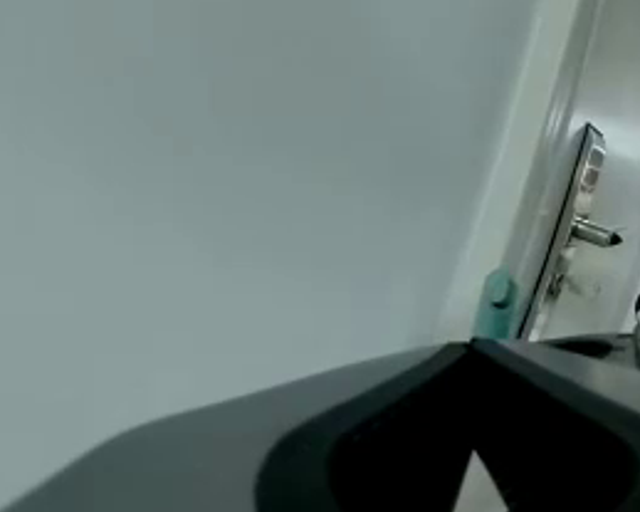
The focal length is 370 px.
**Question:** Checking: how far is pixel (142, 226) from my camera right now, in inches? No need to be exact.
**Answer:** ~6 inches

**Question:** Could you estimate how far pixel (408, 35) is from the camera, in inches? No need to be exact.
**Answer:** ~7 inches

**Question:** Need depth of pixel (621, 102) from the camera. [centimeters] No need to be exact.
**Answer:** ~38 centimeters

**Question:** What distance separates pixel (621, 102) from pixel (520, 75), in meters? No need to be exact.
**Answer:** ~0.31 meters

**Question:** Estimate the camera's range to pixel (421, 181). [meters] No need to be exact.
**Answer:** ~0.23 meters

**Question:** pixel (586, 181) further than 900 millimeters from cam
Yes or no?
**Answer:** no

